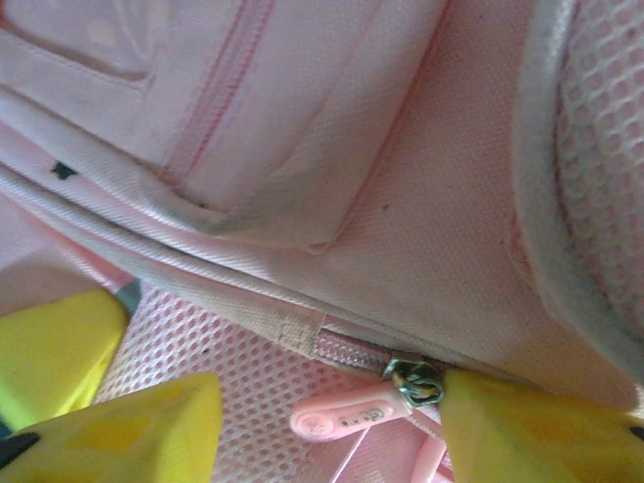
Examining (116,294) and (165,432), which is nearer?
(165,432)

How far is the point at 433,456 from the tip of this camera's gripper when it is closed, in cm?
3.5

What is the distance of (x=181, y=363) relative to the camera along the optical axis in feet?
0.354

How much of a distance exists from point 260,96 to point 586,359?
0.085 meters

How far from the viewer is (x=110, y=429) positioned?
0.070 m

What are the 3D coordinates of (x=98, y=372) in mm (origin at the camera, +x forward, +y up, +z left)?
(110, -35, 62)

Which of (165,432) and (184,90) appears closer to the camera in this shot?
(165,432)

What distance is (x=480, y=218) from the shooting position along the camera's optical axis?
0.077 meters

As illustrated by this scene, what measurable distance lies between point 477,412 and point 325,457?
4.7cm

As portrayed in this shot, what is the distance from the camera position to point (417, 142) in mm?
83

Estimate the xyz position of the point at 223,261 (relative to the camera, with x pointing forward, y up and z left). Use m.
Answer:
(0.095, -0.004, 0.023)

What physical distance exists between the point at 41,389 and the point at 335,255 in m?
0.081

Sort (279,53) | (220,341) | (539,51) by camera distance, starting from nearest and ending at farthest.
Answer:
(539,51), (279,53), (220,341)

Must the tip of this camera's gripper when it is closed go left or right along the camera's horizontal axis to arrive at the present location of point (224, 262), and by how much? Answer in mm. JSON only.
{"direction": "left", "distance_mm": 25}

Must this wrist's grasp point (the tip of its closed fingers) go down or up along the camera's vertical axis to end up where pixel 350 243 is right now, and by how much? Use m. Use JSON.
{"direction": "up", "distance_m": 0.035}

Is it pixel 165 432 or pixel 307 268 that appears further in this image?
pixel 307 268

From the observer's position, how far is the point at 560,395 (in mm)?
74

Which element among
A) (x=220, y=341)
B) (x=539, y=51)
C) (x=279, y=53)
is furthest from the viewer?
(x=220, y=341)

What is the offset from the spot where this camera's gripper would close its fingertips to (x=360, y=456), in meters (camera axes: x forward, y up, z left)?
(0.010, -0.021, -0.008)

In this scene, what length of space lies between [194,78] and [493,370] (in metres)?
0.092

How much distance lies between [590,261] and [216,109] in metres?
0.082

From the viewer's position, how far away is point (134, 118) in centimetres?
10.1

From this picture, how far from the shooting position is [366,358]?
88 mm

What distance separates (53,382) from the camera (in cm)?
10.0

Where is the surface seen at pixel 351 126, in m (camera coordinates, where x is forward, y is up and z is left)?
(0.081, 0.024, -0.006)

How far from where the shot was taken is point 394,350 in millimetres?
87

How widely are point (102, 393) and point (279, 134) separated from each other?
9.0cm
